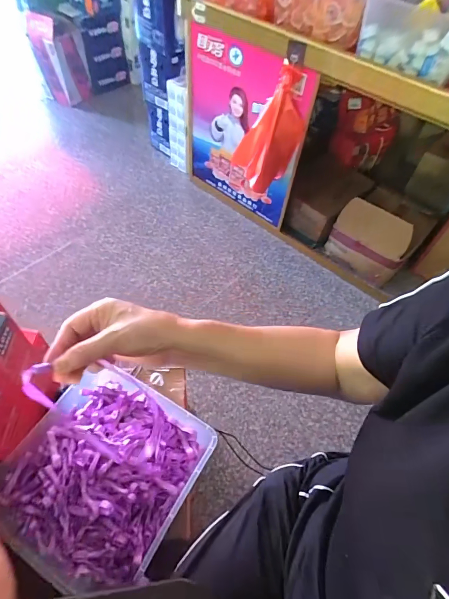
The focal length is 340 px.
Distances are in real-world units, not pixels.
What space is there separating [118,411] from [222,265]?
0.906 m

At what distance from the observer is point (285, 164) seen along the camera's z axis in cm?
130.6

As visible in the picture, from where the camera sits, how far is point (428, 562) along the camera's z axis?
21.2 centimetres

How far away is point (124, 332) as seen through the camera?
1.061 feet

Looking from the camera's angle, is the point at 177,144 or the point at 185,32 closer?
the point at 185,32

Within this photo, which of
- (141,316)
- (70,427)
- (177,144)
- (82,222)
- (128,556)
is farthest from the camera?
(177,144)

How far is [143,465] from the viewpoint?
59.4 centimetres

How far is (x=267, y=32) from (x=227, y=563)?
1.413m

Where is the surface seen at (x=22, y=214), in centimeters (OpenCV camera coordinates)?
(-94.8, -39.8, 161.1)

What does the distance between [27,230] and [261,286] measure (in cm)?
108.4

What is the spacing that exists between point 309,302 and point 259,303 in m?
0.210

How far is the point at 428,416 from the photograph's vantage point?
9.54 inches

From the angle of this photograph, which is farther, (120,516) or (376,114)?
(376,114)

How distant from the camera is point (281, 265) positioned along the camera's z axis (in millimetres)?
1484

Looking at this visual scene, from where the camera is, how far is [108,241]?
150.7 centimetres

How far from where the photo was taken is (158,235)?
60.25 inches

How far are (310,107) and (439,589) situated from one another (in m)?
1.320

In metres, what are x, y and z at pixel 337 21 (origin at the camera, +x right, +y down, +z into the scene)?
(0.343, -0.843, 1.044)

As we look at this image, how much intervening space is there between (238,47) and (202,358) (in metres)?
1.263

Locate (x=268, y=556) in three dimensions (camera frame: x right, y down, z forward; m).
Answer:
(0.056, 0.325, 0.434)

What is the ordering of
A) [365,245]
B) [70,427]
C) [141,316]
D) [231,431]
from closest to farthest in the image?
[141,316] < [70,427] < [231,431] < [365,245]

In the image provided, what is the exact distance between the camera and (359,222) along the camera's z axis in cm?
131.4

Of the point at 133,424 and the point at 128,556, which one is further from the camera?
the point at 133,424
